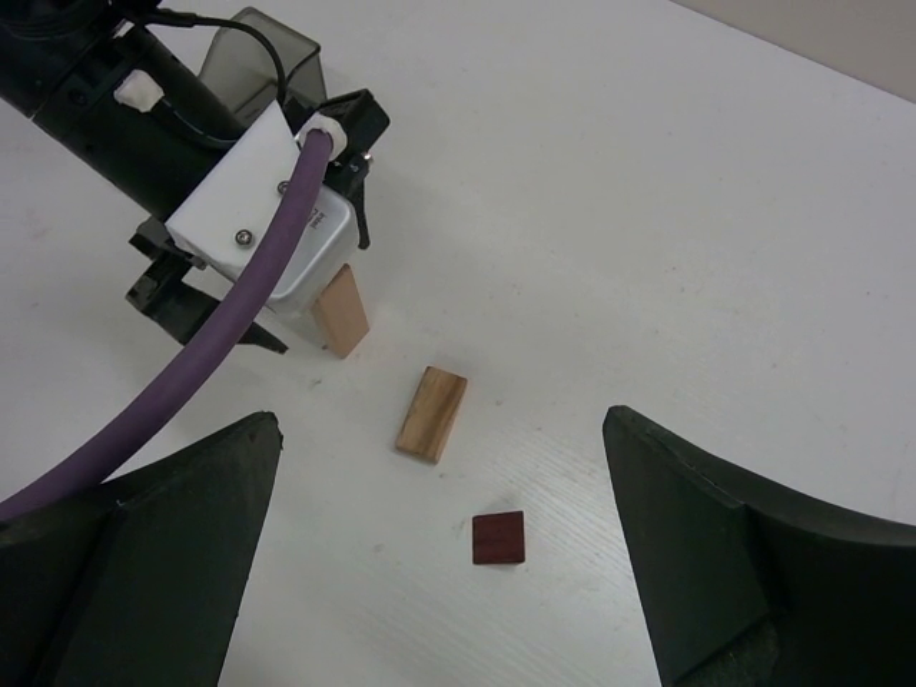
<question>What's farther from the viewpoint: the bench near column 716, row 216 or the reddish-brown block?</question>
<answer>The bench</answer>
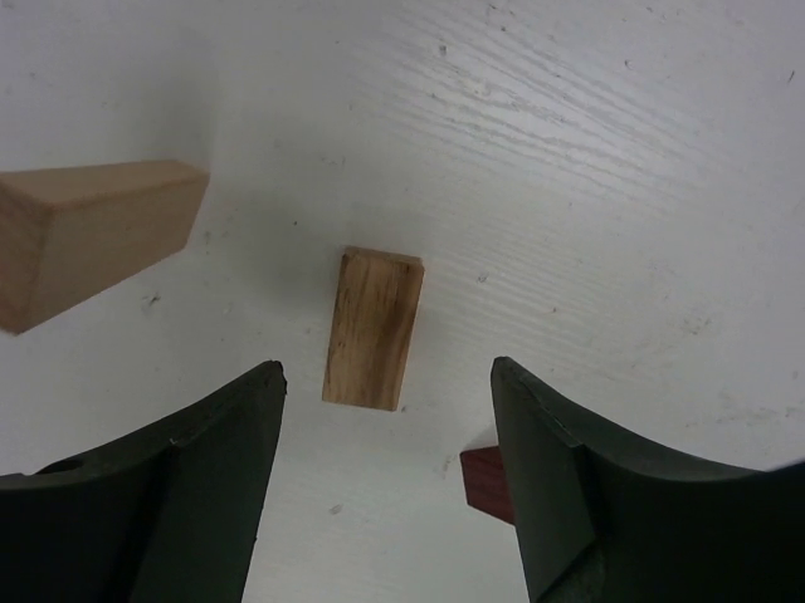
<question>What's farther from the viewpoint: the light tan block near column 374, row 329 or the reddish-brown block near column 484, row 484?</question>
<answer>The reddish-brown block</answer>
